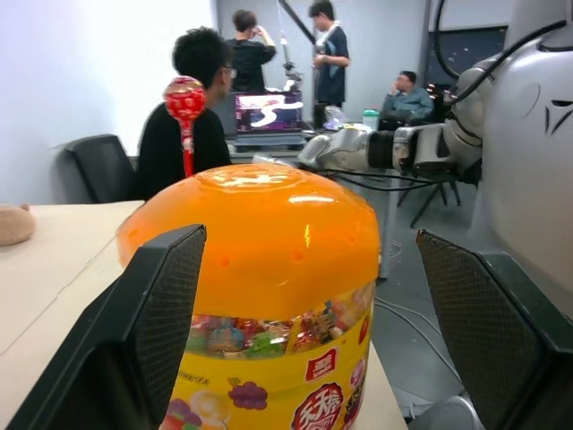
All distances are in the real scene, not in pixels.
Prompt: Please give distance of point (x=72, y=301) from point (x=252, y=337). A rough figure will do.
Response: Around 43 centimeters.

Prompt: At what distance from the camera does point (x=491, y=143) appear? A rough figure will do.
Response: Point (x=491, y=143) sits about 30 centimeters away.

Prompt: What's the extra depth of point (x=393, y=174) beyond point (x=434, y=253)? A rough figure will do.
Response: It's 40 centimeters deeper.

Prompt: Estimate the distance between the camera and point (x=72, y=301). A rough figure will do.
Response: The depth is 47 centimeters.

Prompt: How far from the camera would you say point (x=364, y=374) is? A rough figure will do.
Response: 19 centimeters.

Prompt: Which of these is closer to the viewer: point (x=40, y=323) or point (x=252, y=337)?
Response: I'd say point (x=252, y=337).

